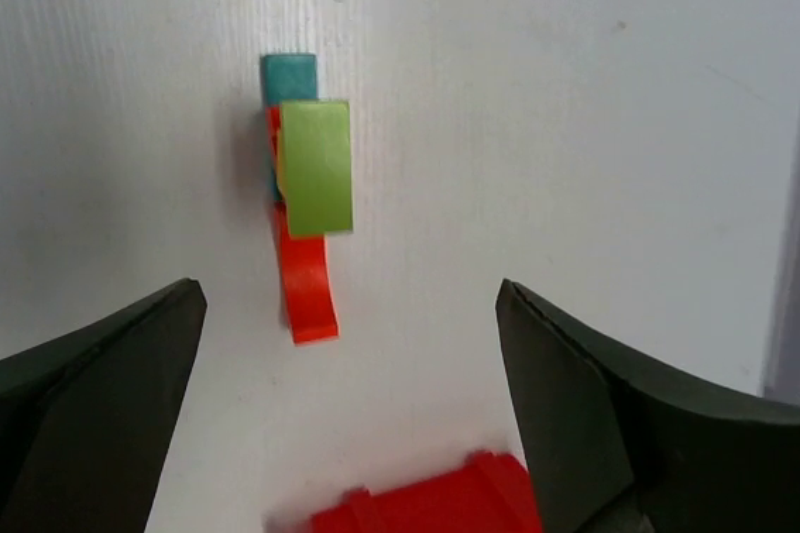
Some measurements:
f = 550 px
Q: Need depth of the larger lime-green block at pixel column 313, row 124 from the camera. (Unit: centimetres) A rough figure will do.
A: Somewhere near 20 centimetres.
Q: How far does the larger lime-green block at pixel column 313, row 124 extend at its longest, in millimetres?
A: Approximately 49 millimetres.
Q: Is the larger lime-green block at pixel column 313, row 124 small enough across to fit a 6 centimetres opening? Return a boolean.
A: true
